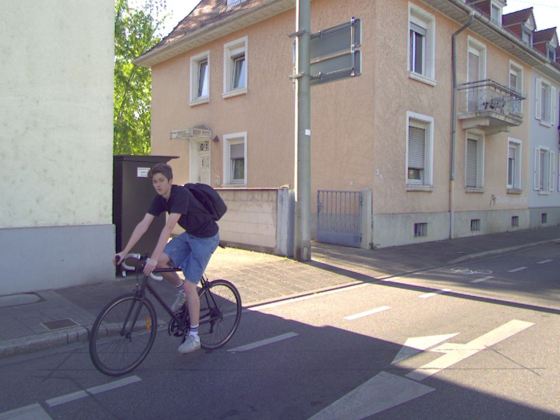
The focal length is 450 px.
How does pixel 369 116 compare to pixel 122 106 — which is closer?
pixel 369 116

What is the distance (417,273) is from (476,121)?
908 centimetres

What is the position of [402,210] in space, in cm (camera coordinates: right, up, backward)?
(346, -1, -1342)

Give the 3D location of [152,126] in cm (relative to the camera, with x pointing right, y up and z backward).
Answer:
(-593, 373, -2025)

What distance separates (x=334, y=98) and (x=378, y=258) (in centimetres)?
496

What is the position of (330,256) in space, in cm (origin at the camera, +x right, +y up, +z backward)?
(113, -100, -1048)

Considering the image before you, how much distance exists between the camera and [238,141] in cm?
1649

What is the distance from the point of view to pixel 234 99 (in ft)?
53.4

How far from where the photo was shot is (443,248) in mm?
12621

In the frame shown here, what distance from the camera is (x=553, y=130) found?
24.1 m

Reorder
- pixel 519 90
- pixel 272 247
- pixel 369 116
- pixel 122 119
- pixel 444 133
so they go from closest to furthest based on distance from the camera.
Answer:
pixel 272 247, pixel 369 116, pixel 444 133, pixel 519 90, pixel 122 119

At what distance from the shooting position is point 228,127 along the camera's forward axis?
652 inches

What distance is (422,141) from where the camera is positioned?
581 inches

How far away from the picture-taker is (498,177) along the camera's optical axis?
18.9 m

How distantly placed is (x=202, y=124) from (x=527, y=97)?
565 inches

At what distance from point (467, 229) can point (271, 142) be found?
7.62m

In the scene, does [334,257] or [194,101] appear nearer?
[334,257]

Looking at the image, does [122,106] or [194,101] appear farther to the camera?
[122,106]

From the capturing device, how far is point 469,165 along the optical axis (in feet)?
55.2

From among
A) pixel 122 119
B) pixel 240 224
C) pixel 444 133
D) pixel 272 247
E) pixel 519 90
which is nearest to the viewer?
pixel 272 247

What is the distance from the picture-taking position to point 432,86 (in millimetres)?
14655

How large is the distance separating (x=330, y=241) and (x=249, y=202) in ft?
10.7

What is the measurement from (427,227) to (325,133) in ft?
14.6
